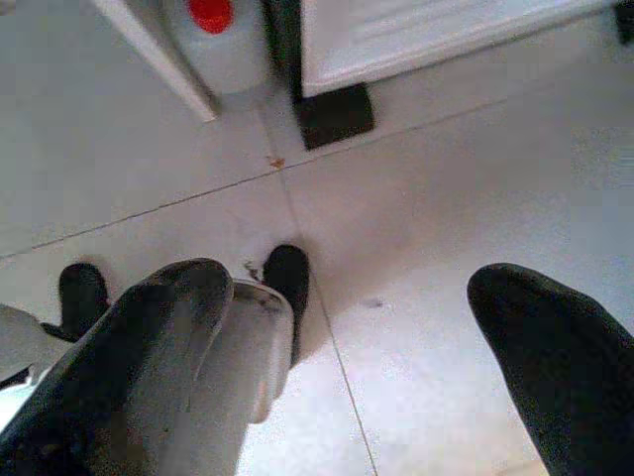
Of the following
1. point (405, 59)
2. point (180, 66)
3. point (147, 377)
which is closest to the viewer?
point (147, 377)

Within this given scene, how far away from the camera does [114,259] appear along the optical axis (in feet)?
2.020

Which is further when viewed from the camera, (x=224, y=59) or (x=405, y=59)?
(x=405, y=59)

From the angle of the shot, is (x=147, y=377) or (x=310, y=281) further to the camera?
(x=310, y=281)

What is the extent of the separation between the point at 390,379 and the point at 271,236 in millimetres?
293

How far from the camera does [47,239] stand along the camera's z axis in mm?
613

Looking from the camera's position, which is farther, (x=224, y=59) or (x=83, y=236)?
(x=83, y=236)

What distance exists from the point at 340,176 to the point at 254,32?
245mm

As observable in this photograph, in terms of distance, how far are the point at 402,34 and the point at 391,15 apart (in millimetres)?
34

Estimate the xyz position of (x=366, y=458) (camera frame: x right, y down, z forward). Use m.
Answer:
(0.078, 0.357, 0.637)

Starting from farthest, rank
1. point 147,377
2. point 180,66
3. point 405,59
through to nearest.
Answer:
point 405,59 → point 180,66 → point 147,377

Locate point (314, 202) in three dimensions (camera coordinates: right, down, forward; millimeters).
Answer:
(-4, -50, 612)

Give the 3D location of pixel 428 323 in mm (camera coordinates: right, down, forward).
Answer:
(175, 139, 629)

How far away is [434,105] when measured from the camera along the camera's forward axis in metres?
0.612

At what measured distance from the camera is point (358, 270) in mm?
620

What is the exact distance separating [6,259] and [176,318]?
707 millimetres

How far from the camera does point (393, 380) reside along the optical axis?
2.070 feet

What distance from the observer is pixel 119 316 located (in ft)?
0.224

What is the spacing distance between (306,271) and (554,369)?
529 millimetres

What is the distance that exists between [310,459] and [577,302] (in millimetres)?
663

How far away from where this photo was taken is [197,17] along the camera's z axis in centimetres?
37.9

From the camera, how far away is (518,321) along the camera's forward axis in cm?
8.2

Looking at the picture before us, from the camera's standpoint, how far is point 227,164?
0.606 metres
